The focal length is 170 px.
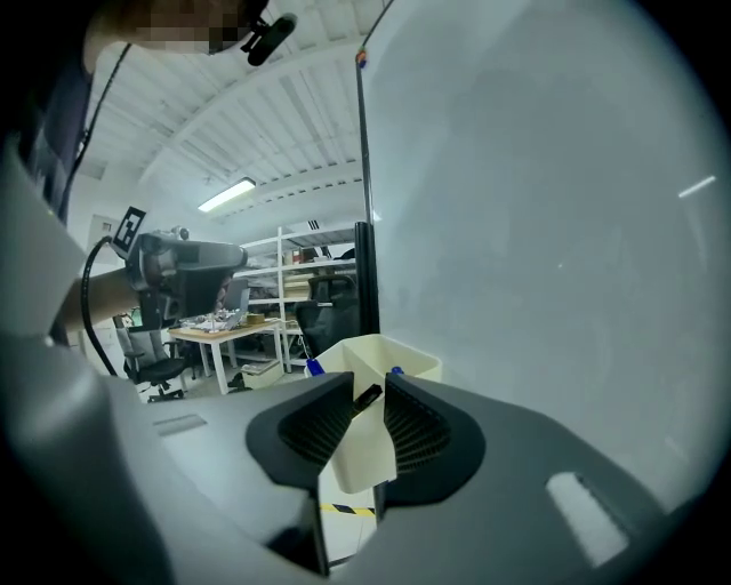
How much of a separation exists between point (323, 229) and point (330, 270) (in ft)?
1.753

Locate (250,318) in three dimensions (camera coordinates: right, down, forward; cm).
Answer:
(-129.4, 31.4, 167.6)

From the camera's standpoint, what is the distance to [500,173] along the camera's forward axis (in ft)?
0.298

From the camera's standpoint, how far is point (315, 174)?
2180 mm

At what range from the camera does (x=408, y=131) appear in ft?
0.543

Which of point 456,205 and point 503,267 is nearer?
point 503,267

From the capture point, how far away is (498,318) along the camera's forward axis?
0.339 feet

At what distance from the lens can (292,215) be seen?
8.995 ft

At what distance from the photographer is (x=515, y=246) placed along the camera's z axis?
3.61 inches

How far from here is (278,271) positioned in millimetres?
2077

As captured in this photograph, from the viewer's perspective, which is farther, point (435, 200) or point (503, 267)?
point (435, 200)

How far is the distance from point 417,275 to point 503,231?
0.309 feet

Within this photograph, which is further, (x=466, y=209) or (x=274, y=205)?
(x=274, y=205)

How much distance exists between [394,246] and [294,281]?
2070 mm

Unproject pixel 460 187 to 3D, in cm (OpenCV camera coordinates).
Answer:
(7.8, -8.6, 12.3)

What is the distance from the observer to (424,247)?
0.168 m

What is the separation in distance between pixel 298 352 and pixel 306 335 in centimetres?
139.9
